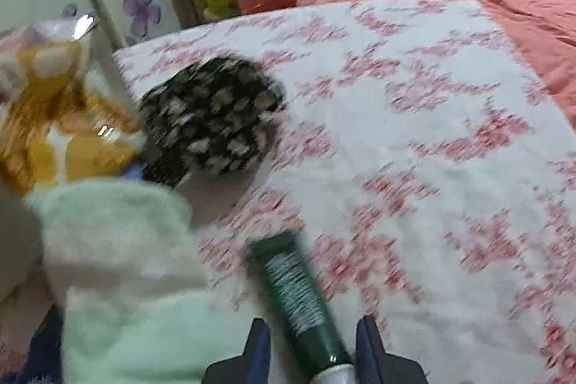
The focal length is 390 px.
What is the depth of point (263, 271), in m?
0.146
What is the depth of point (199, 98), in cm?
17.2
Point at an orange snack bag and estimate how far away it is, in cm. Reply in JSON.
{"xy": [59, 123], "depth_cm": 14.1}
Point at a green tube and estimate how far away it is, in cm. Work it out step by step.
Location: (297, 293)
Opposite edges: (288, 337), (332, 318)
Size in pixels = √((332 - 288)² + (337 - 318)²) = 48 px
Real size ≈ 1.6 cm
Distance from the camera = focal length · real size / size in pixels = 390 · 1.6 / 48 = 13.0 cm
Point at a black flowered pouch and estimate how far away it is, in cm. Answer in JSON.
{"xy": [208, 123], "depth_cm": 17.4}
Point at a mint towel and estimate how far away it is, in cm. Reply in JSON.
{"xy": [122, 300], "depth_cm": 12.0}
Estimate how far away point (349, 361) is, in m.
0.120
